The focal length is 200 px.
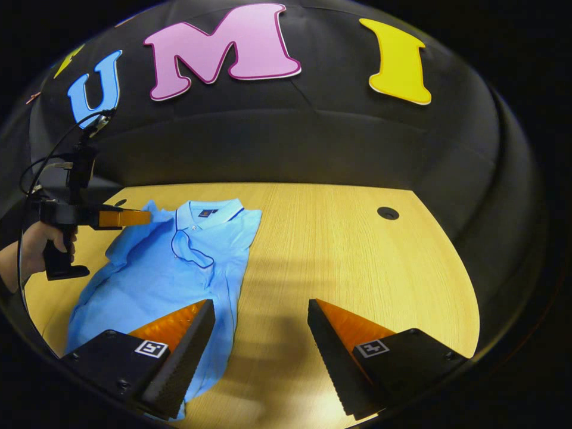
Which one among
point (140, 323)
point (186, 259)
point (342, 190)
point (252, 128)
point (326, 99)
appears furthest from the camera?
point (342, 190)

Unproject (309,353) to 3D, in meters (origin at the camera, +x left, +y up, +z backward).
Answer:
(-0.033, -0.173, -0.157)

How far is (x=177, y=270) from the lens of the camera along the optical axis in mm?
259

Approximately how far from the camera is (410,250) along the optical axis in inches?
11.18

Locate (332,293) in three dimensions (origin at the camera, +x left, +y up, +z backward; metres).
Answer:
(-0.063, -0.116, -0.226)

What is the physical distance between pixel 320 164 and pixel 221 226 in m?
0.297

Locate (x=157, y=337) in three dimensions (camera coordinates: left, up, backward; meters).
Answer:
(0.068, -0.078, -0.065)

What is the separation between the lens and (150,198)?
0.503m

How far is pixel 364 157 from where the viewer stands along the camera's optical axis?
1.411 ft

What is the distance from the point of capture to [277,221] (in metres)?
0.372

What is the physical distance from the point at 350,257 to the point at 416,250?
0.140 m

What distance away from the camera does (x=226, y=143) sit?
0.438 metres

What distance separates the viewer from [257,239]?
32.8 centimetres

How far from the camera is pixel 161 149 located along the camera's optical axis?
0.449 meters

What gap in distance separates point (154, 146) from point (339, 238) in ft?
1.867

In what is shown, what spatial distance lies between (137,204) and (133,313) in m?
0.450

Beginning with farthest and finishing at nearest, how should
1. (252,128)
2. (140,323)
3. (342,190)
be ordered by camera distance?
(342,190) > (252,128) > (140,323)

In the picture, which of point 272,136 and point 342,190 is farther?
point 342,190

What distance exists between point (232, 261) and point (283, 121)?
347 millimetres

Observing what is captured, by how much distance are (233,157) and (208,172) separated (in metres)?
0.107

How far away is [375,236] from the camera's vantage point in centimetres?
31.8

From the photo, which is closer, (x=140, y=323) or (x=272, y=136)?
(x=140, y=323)
